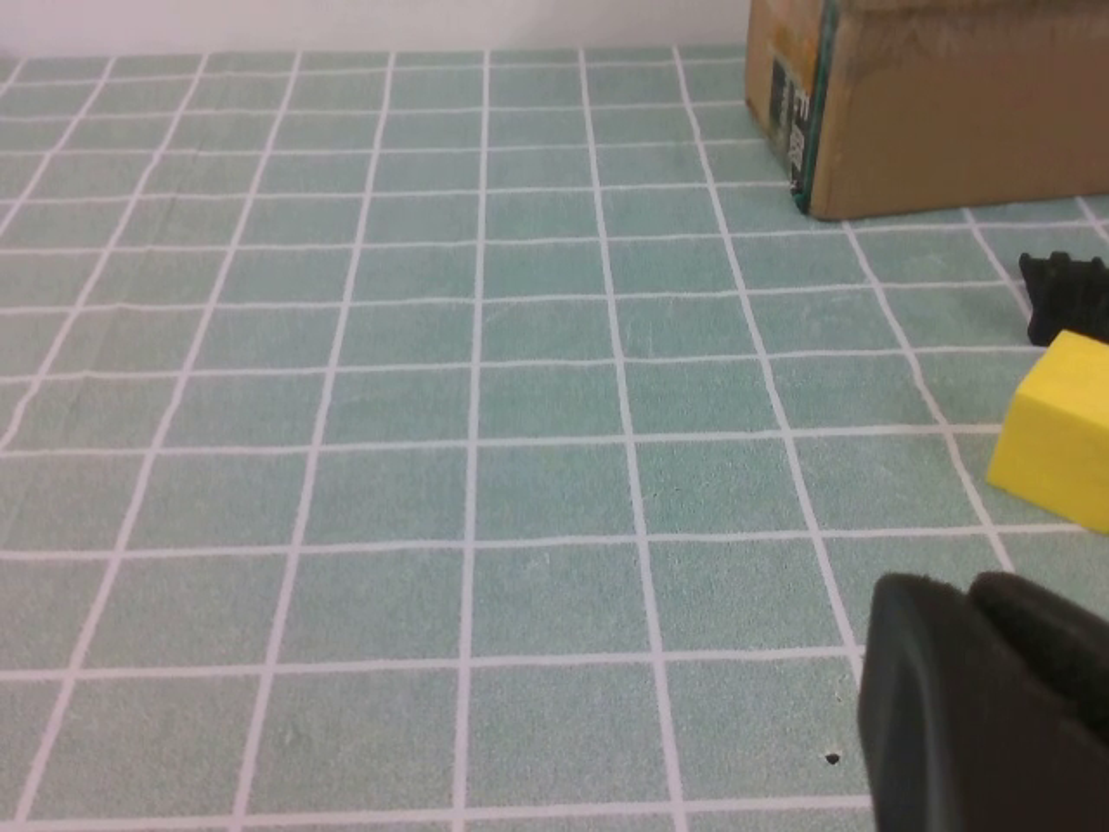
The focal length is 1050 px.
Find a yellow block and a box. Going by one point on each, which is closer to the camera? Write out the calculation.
Yellow block: at (1052, 446), depth ≈ 28.6 cm
Box: at (894, 104), depth ≈ 38.3 cm
Comparison: 28.6 < 38.3
Answer: yellow block
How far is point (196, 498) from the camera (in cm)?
30.7
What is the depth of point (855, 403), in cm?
33.4
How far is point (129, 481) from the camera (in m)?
0.313
